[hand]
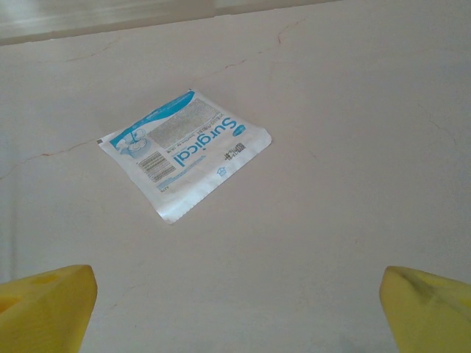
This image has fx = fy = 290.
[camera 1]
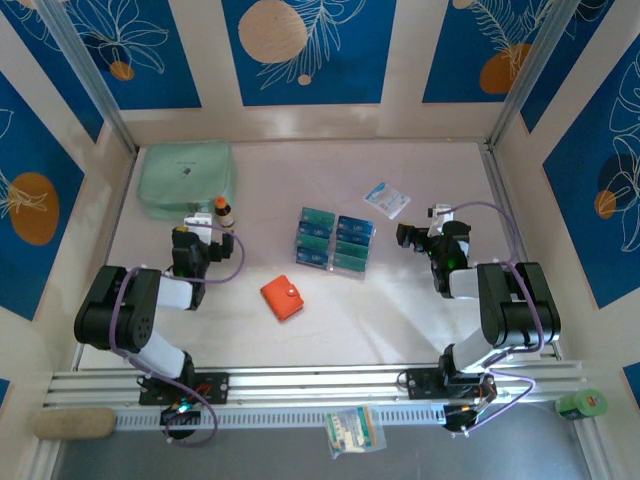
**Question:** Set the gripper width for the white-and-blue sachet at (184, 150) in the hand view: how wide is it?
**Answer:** ~92mm

